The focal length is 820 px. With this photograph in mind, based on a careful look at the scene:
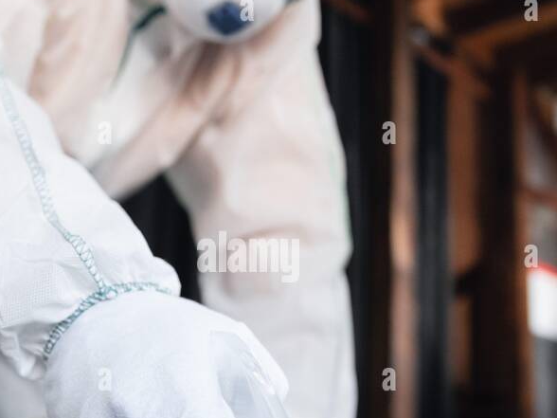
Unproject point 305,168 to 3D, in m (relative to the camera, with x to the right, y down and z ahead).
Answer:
(0.04, -0.05, 1.15)

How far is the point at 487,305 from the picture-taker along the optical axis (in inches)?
164

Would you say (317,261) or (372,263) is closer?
(317,261)

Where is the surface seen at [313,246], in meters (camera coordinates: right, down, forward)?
(0.05, 0.05, 1.13)

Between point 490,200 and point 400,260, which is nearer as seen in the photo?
point 400,260

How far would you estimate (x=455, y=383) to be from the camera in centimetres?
394

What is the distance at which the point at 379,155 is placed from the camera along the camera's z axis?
3.16 m

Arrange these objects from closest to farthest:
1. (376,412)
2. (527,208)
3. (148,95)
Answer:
(148,95) → (376,412) → (527,208)

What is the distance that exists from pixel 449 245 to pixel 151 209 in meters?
1.81

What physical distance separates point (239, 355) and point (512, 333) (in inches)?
146

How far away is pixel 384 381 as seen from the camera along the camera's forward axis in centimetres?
290

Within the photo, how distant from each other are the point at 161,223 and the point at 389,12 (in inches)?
54.4

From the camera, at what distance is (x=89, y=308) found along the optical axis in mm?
492

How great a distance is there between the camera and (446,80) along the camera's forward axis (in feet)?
12.9

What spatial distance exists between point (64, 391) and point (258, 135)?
27.9 inches

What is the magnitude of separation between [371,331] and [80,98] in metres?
2.17

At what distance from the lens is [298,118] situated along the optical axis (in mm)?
1162

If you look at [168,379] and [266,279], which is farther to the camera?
[266,279]

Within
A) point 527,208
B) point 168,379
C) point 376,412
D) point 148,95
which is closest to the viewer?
point 168,379

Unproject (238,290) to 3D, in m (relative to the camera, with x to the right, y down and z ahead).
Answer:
(-0.05, 0.11, 1.10)

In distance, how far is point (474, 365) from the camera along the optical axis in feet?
13.6

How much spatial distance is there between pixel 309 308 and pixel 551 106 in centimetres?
406

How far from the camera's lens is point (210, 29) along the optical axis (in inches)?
37.3
